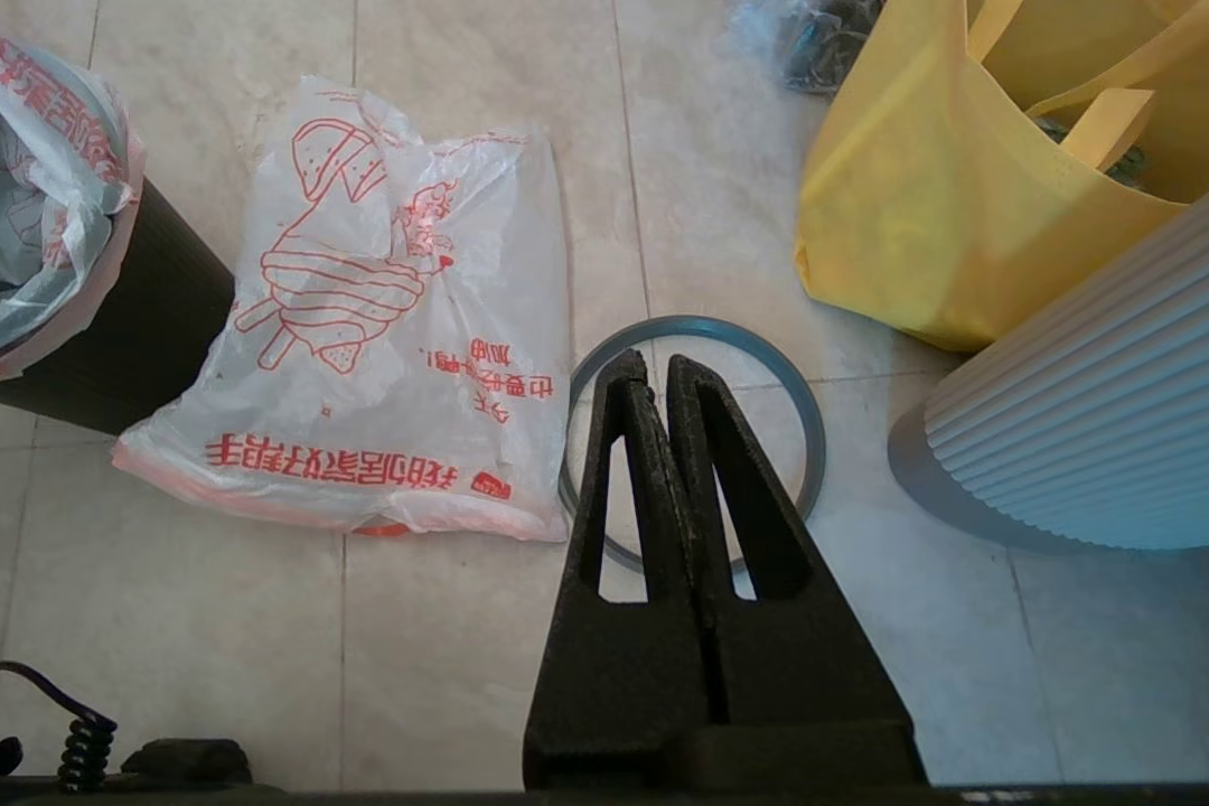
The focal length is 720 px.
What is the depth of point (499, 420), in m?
0.67
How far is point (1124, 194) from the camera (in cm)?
39.6
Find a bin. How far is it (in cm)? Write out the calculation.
Position in the image: (129, 347)
Edges: (55, 418), (203, 242)
Size in the image = sqrt((203 - 55)**2 + (418 - 242)**2) = 230 px
Real size ~ 18.4 cm
Depth = focal length * real size / size in the image = 720 * 18.4 / 230 = 57.6 cm
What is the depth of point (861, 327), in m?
0.73
